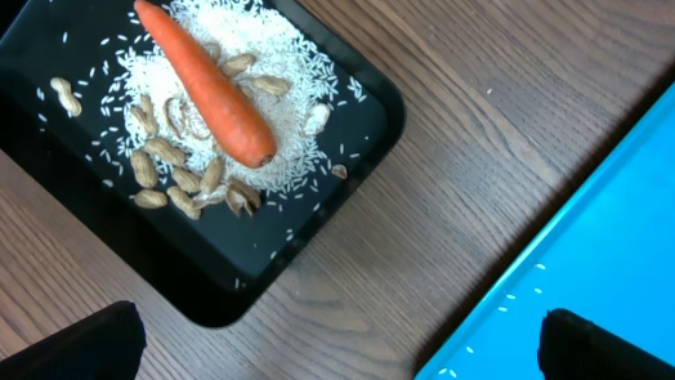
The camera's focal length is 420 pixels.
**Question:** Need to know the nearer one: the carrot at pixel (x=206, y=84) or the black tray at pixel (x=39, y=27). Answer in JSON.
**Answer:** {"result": "carrot"}

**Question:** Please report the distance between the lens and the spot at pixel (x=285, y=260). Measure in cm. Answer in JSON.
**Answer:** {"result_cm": 27.9}

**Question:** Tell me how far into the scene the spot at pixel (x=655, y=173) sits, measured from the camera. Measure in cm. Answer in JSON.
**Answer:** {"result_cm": 24.8}

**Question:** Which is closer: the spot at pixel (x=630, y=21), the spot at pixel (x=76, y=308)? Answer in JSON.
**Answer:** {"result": "spot at pixel (x=630, y=21)"}

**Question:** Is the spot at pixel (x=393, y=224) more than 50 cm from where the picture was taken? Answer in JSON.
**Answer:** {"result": false}

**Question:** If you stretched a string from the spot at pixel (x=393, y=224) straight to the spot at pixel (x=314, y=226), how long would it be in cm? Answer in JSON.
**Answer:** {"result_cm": 5.1}

